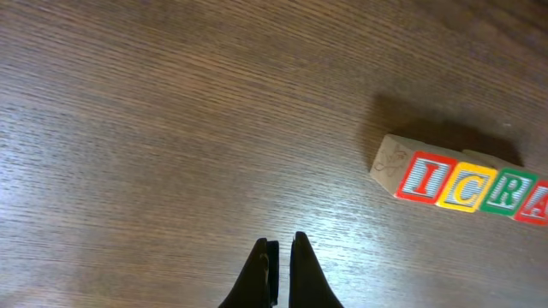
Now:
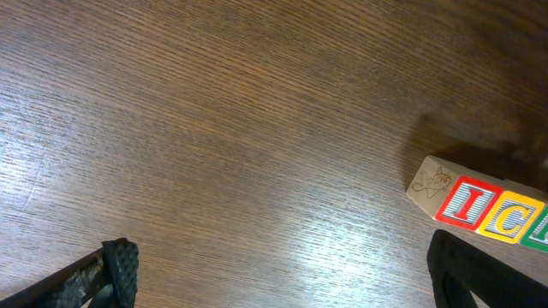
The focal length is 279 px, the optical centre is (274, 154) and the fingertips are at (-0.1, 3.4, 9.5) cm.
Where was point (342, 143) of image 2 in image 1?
[299, 129]
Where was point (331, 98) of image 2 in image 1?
[284, 84]
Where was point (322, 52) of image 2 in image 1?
[268, 38]
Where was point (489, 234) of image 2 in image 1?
[449, 206]
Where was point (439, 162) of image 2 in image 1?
[396, 139]
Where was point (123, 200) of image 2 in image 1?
[80, 208]
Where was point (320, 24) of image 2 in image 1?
[263, 8]
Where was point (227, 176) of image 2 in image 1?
[186, 173]
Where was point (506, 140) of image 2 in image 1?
[460, 113]
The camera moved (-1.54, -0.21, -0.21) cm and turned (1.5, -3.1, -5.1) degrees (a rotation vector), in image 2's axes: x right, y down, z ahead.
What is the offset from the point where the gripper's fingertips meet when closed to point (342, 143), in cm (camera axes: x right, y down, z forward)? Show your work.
Match in image 1: (299, 129)
Lens distortion: small
With the camera's turn undone = (299, 129) rotated by (-1.5, 3.1, 5.1) degrees = (316, 139)
Disparity in x = 316 - 342 = -26 px
Pixels from centre = 316 - 274 = 42 px
Depth = (focal length · move right - pixels from centre · move ahead) / disparity = (279 · (-1.54) - 42 · (-0.21)) / (-26) = (-429.66 - (-8.82)) / (-26) = -420.84 / (-26) = 16.2 cm
Right of the camera = (x - centre x) · depth / focal length = (342 - 274) · 16.2 / 279 = 3.9 cm
Down from the camera = (y - centre y) · depth / focal length = (143 - 154) · 16.2 / 279 = -0.6 cm
From the fingertips = (right, down, depth) - fingertips = (3.9, -0.6, 16.2) - (-0.1, 3.4, 9.5) = (4.0, -4.0, 6.7) cm
Between the fingers? no
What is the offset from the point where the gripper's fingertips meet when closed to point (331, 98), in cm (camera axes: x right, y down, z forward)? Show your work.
Match in image 1: (284, 84)
Lens distortion: small
With the camera's turn undone = (284, 84) rotated by (-1.5, 3.1, 5.1) degrees = (305, 93)
Disparity in x = 305 - 331 = -26 px
Pixels from centre = 305 - 274 = 31 px
Depth = (focal length · move right - pixels from centre · move ahead) / disparity = (279 · (-1.54) - 31 · (-0.21)) / (-26) = (-429.66 - (-6.51)) / (-26) = -423.15 / (-26) = 16.3 cm
Right of the camera = (x - centre x) · depth / focal length = (331 - 274) · 16.3 / 279 = 3.3 cm
Down from the camera = (y - centre y) · depth / focal length = (98 - 154) · 16.3 / 279 = -3.3 cm
From the fingertips = (right, down, depth) - fingertips = (3.3, -3.3, 16.3) - (-0.1, 3.4, 9.5) = (3.4, -6.7, 6.8) cm
Between the fingers? no
